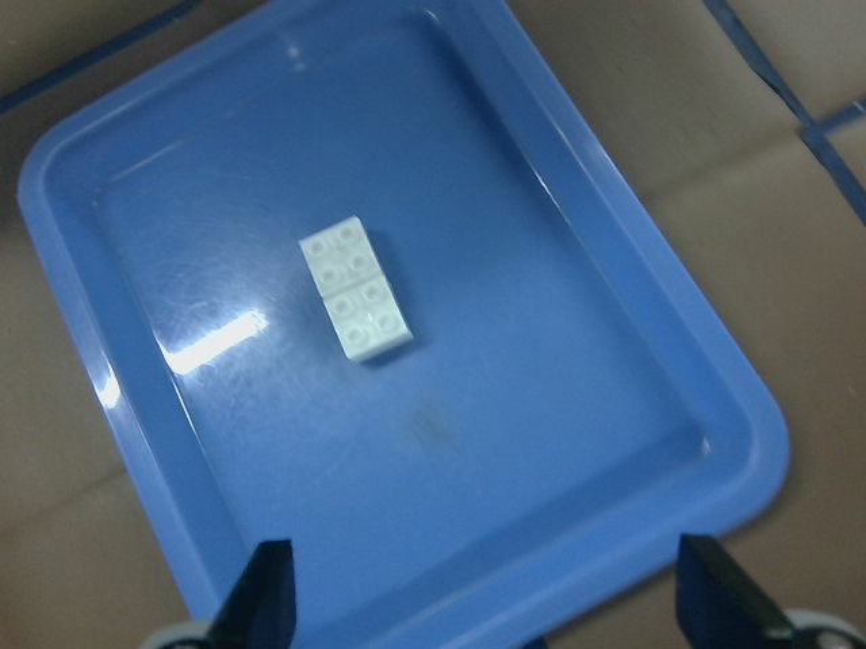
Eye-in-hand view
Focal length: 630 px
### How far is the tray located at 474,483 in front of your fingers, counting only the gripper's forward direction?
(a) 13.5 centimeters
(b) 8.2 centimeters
(a) 13.5 centimeters

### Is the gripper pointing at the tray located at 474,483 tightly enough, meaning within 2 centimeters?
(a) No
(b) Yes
(a) No

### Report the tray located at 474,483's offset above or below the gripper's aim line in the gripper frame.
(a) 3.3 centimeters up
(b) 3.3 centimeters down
(b) 3.3 centimeters down

